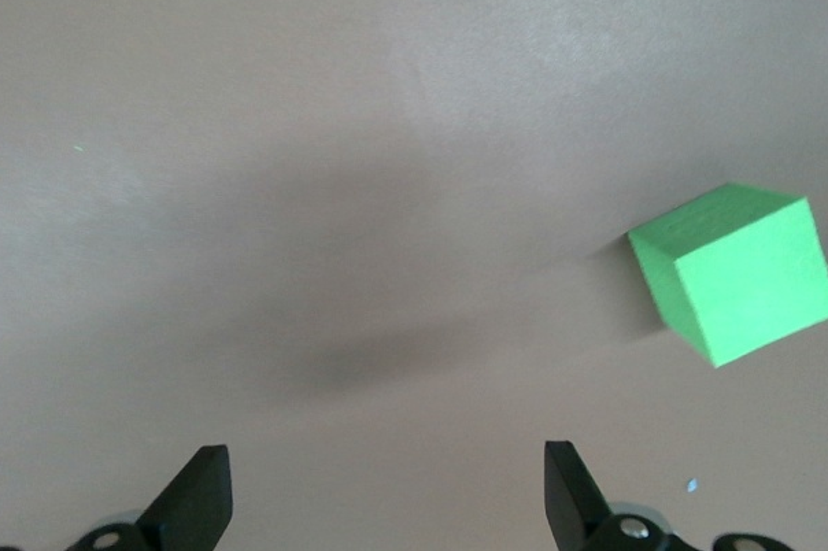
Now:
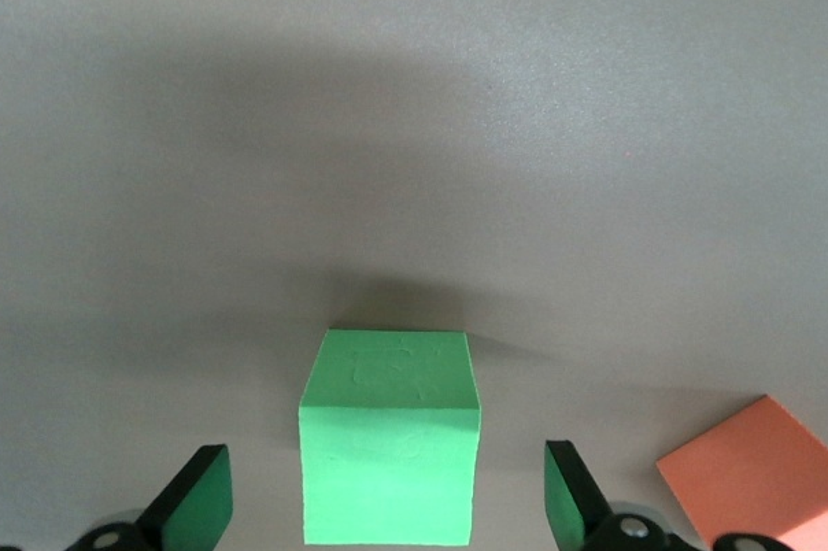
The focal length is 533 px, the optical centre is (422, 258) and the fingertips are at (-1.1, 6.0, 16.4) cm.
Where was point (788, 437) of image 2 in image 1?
out of view
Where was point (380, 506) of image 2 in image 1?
[762, 309]
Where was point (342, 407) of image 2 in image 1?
[706, 245]
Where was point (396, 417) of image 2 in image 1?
[748, 233]
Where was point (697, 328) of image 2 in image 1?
out of view
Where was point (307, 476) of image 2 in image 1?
[701, 311]
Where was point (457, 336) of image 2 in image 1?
[726, 186]
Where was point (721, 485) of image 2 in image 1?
out of view
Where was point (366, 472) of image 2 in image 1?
[742, 286]
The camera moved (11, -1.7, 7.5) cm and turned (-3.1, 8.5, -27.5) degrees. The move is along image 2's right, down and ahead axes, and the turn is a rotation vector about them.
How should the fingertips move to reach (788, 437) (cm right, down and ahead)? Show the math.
In image 1: out of view, so can't triangulate
Estimated depth: about 21.9 cm
Right of the camera: about 15.3 cm
Down from the camera: about 7.5 cm
From the fingertips = (right, down, depth) - fingertips = (15.3, 7.5, 21.9) - (-1.1, 6.0, 16.4) = (16.4, 1.5, 5.5) cm
Between the fingers? no
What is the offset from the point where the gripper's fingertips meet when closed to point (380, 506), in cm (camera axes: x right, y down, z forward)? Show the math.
In image 1: (762, 309)
Lens distortion: small
With the camera's turn undone = (762, 309) rotated by (3.1, -8.5, 27.5) degrees = (611, 399)
Disparity in x = 611 - 380 = 231 px
Pixels from centre = 611 - 422 = 189 px
Depth = (focal length * move right - pixels from centre * move ahead) / disparity = (533 * 11 - 189 * 7.5) / 231 = (5863 - 1417.5) / 231 = 4445.5 / 231 = 19.2 cm
Right of the camera = (x - centre x) * depth / focal length = (380 - 422) * 19.2 / 533 = -1.5 cm
Down from the camera = (y - centre y) * depth / focal length = (506 - 258) * 19.2 / 533 = 8.9 cm
From the fingertips = (right, down, depth) - fingertips = (-1.5, 8.9, 19.2) - (-1.1, 6.0, 16.4) = (-0.4, 2.9, 2.8) cm
Between the fingers? no
